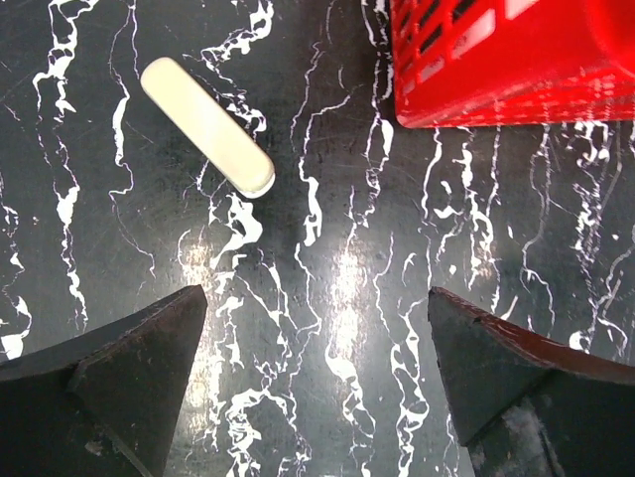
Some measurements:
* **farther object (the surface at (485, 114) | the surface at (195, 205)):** The surface at (195, 205).
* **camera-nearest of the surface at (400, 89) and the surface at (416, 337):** The surface at (400, 89).
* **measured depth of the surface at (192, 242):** 0.290 m.
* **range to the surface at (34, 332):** 0.279 m.
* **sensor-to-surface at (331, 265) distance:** 0.306 m.
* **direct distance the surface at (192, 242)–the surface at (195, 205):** 0.028 m.
